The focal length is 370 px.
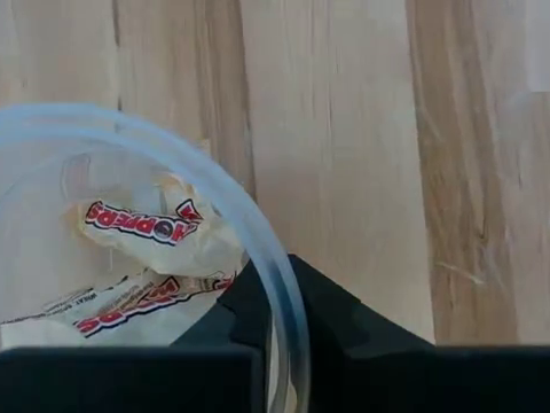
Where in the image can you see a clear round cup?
(47, 230)

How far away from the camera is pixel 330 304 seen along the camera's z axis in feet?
0.242

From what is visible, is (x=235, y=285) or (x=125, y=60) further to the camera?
(x=125, y=60)

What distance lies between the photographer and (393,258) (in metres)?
0.175

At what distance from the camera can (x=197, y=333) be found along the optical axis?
0.199 feet

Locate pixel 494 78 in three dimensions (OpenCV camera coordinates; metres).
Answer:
(0.098, -0.057, 0.174)

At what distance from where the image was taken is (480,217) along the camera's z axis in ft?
0.571

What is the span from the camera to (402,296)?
174 mm

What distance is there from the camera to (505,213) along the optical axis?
0.569 ft

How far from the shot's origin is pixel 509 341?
0.172 m

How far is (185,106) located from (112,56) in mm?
46

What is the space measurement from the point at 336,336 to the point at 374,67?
14.8cm

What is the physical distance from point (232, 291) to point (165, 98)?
0.131 m

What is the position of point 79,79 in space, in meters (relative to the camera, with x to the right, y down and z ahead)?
(-0.099, -0.064, 0.180)

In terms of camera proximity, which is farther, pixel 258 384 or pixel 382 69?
pixel 382 69

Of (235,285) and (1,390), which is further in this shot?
(235,285)

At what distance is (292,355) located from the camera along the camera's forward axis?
3.28 inches

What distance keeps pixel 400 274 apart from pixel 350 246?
0.086 ft
